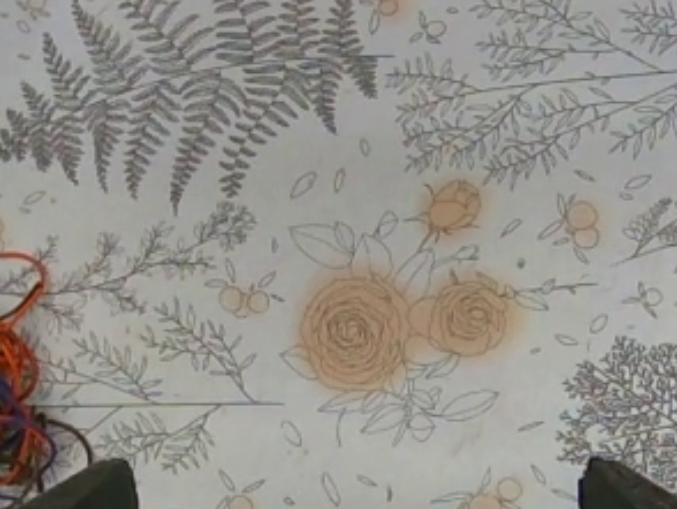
**Question:** Give me the range from the camera to the spot at (171,134).
(a) 594 mm
(b) 353 mm
**Answer:** (b) 353 mm

**Question:** Find out if the spot at (652,190) is farther than 130 mm from the camera
(a) No
(b) Yes
**Answer:** (b) Yes

**Question:** From the camera, how far is the spot at (206,111)?
(a) 503 mm
(b) 351 mm
(c) 722 mm
(d) 244 mm
**Answer:** (b) 351 mm

